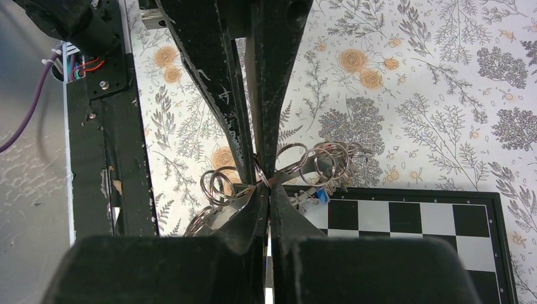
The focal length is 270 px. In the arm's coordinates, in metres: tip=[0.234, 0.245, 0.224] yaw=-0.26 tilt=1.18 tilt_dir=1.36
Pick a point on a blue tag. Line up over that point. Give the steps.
Blue tag: pixel (323, 199)
Where the gripper would land: (294, 219)
Gap right in the picture ≈ 0.037 m
Gap up in the picture ≈ 0.021 m
Picture right, in the arm's axes = (cos(yaw), sin(yaw)) = (cos(-0.26), sin(-0.26)) = (0.966, -0.257)
Picture up, in the arm's axes = (-sin(yaw), cos(yaw)) = (0.257, 0.966)
Move = gap right × picture right + gap up × picture up = 0.037 × (0.966, -0.257) + 0.021 × (0.257, 0.966) = (0.041, 0.011) m
Target = tip + move = (0.234, 0.245) + (0.041, 0.011) = (0.275, 0.256) m
Length of the move = √(0.041² + 0.011²) = 0.042 m
Lined up to begin with (within 0.02 m)? 0.042 ≥ 0.02, so no
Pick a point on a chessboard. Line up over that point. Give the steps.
Chessboard: pixel (455, 216)
Where the gripper would land: (294, 219)
Gap right in the picture ≈ 0.186 m
Gap up in the picture ≈ -0.002 m
Picture right, in the arm's axes = (cos(yaw), sin(yaw)) = (cos(-0.26), sin(-0.26)) = (0.966, -0.257)
Picture up, in the arm's axes = (-sin(yaw), cos(yaw)) = (0.257, 0.966)
Move = gap right × picture right + gap up × picture up = 0.186 × (0.966, -0.257) + (-0.002) × (0.257, 0.966) = (0.179, -0.050) m
Target = tip + move = (0.234, 0.245) + (0.179, -0.050) = (0.413, 0.195) m
Length of the move = √(0.179² + (-0.050)²) = 0.186 m
Lined up to begin with (within 0.02 m)? 0.186 ≥ 0.02, so no
